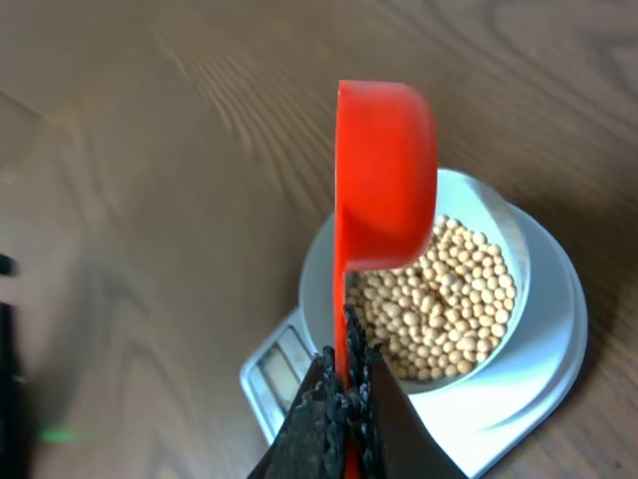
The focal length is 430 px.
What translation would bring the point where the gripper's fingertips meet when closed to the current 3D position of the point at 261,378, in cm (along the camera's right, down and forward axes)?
(-4.5, 6.6, 21.9)

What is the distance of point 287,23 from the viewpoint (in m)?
0.533

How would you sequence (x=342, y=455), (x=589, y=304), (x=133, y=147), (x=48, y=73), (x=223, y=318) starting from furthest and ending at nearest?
(x=48, y=73)
(x=133, y=147)
(x=223, y=318)
(x=589, y=304)
(x=342, y=455)

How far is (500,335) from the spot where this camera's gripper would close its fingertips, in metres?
0.148

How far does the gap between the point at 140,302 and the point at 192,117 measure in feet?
0.802

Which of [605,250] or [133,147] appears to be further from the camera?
[133,147]

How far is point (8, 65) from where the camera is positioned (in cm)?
74.2

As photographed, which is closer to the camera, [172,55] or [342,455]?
[342,455]

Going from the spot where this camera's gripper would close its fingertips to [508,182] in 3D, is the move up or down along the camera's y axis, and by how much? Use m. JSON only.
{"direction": "up", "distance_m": 0.073}

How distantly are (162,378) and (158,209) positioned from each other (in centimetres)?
20.3

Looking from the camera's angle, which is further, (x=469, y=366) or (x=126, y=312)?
(x=126, y=312)

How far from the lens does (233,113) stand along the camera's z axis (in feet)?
1.675

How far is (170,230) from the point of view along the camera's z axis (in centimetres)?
47.9

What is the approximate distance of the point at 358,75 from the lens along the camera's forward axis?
42.2 centimetres

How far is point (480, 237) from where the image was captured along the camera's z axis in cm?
23.4

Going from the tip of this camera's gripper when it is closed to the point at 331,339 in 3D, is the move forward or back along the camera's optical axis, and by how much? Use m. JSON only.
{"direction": "forward", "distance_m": 0.137}

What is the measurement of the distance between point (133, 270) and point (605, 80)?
470 mm

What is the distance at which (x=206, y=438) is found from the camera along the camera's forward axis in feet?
1.111

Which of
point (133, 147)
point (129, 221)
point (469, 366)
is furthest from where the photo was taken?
point (133, 147)

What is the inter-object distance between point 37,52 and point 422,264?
2.648 feet

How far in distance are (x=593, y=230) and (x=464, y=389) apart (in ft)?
0.414

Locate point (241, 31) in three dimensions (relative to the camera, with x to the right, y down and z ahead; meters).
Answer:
(-0.105, -0.283, 0.587)

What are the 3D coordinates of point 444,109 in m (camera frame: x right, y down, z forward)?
(0.103, -0.106, 0.348)

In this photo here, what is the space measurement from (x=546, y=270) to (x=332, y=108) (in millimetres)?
270

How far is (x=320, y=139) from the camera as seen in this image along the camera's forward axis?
41.2 cm

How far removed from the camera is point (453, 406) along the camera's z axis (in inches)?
8.61

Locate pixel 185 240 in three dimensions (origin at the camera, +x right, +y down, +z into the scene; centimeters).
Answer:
(-13.9, 0.1, 45.8)
